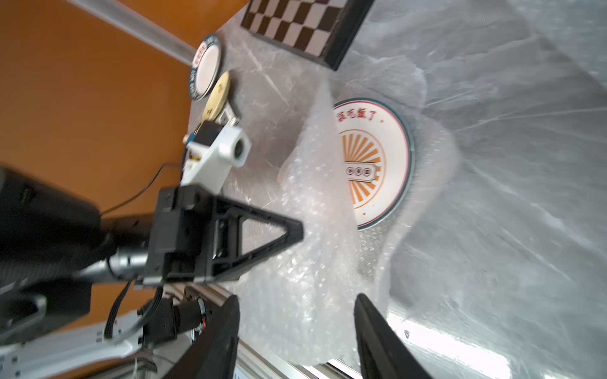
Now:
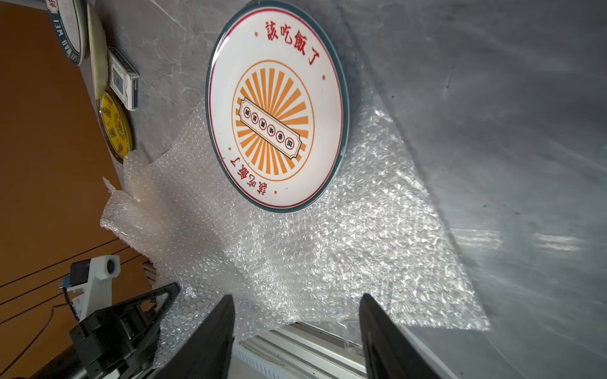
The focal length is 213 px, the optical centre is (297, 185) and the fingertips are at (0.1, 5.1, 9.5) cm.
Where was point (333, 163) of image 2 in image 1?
[394, 200]
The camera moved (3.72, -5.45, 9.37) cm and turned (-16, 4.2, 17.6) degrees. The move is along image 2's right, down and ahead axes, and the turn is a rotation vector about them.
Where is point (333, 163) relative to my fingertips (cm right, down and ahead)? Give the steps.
In image 1: (394, 200)
Lens distortion: small, but non-square pixels can throw off triangulation
Estimated depth ≈ 19.2 cm
Right of the camera = (x - centre x) · depth / focal length = (333 - 297) · 19.2 / 213 = 3.2 cm
Down from the camera = (y - centre y) · depth / focal length = (163 - 185) · 19.2 / 213 = -2.0 cm
From the fingertips = (right, down, depth) - fingertips = (3.2, -2.0, 19.2) - (0.1, 5.1, 9.5) = (3.1, -7.1, 9.7) cm
Would the fingertips close on that exact spot? no
